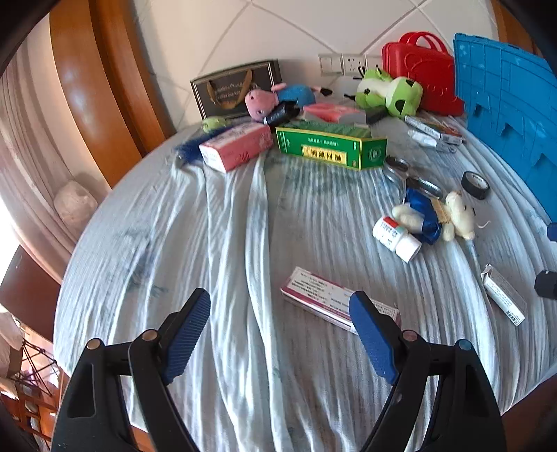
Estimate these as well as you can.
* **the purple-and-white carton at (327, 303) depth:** 0.163 metres
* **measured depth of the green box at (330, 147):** 0.309 metres
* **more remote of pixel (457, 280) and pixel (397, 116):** Pixel (397, 116)
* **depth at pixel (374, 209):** 0.246 metres
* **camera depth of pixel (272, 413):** 0.119 metres
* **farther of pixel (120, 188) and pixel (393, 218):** Pixel (120, 188)
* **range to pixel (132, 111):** 0.580 metres
